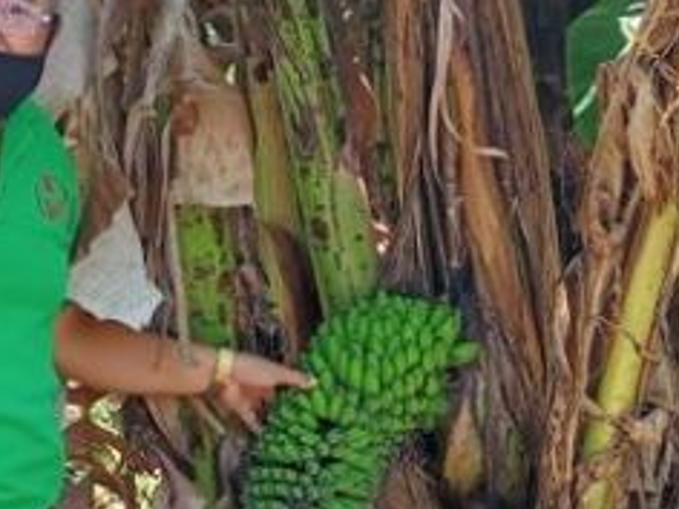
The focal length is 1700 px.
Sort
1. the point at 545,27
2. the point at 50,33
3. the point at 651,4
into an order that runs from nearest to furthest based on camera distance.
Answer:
1. the point at 50,33
2. the point at 651,4
3. the point at 545,27

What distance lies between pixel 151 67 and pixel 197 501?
653mm

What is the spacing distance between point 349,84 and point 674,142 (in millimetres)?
462

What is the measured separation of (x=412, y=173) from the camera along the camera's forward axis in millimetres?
2381

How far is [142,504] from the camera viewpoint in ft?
8.68

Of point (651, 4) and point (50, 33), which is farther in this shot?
point (651, 4)

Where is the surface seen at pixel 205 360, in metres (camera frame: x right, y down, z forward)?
(-0.18, 0.14, 2.22)

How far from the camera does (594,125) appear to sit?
2400 millimetres

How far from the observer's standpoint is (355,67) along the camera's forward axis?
238 centimetres

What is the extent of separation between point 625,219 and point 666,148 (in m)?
0.14

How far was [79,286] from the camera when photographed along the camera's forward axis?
2.05 m

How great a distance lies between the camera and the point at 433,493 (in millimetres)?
2546

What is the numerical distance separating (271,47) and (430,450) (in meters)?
0.66

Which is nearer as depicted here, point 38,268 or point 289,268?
point 38,268

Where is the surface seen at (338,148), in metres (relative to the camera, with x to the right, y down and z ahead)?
(0.00, -0.15, 2.37)

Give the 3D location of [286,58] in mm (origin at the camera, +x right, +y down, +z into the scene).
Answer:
(-72, -264, 2310)

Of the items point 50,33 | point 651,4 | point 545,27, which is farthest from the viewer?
point 545,27

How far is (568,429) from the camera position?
2.40m

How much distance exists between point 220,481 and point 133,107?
58 centimetres

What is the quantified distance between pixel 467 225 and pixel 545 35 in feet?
1.31

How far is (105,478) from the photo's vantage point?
248cm

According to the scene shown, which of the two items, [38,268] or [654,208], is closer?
[38,268]

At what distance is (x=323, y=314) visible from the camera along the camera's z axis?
2.42 m
